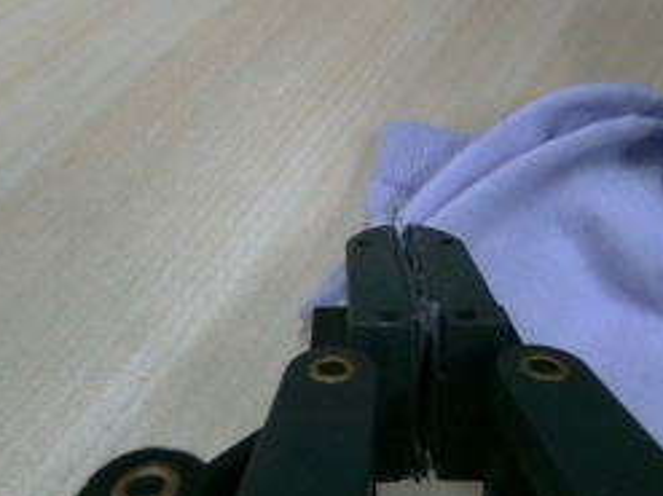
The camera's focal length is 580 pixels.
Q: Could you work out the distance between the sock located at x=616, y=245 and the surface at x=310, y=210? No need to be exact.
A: 6 cm
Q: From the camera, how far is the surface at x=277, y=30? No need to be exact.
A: 16 cm
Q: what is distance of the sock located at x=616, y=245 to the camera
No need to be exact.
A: 11 cm
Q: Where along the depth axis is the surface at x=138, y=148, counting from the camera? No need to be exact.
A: 13 cm
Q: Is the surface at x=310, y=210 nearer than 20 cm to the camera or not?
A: Yes
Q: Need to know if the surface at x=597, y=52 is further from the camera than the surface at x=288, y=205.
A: Yes
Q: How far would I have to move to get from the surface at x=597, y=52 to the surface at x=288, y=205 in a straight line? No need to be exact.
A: 11 cm
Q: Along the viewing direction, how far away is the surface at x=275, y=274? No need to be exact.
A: 12 cm
